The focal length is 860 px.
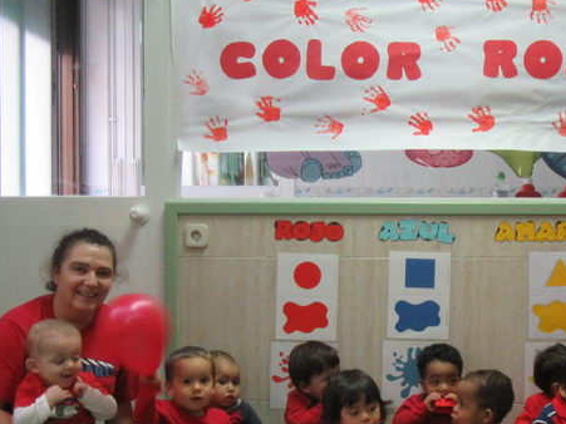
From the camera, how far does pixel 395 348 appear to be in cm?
315

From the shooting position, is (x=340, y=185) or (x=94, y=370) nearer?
(x=94, y=370)

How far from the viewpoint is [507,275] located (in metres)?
3.11

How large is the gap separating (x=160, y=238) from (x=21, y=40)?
3.96ft

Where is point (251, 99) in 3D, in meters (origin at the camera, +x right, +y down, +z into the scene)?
(-0.11, -0.42, 3.31)

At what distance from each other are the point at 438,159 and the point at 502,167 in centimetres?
25

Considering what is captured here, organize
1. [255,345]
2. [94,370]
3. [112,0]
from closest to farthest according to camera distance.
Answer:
[94,370]
[255,345]
[112,0]

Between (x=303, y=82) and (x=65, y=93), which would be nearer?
(x=303, y=82)

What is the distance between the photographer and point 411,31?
3.24 metres

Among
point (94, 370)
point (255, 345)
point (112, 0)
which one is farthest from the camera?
point (112, 0)

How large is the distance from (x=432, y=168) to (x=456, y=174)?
10 centimetres

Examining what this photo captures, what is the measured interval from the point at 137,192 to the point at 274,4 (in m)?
0.89

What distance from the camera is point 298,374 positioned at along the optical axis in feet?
9.93

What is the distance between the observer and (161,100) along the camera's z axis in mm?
3366

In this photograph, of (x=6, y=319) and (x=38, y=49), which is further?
(x=38, y=49)

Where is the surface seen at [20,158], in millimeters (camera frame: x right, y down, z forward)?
(-1050, -207, 3668)

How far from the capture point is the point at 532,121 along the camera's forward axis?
3.15 meters

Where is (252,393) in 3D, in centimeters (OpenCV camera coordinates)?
(-11, 68, 321)

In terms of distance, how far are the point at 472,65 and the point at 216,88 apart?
0.96 m

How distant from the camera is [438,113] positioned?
10.5ft

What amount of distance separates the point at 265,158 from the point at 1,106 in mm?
1159

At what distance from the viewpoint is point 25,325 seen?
2.51 metres

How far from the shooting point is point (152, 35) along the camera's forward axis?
11.1 ft
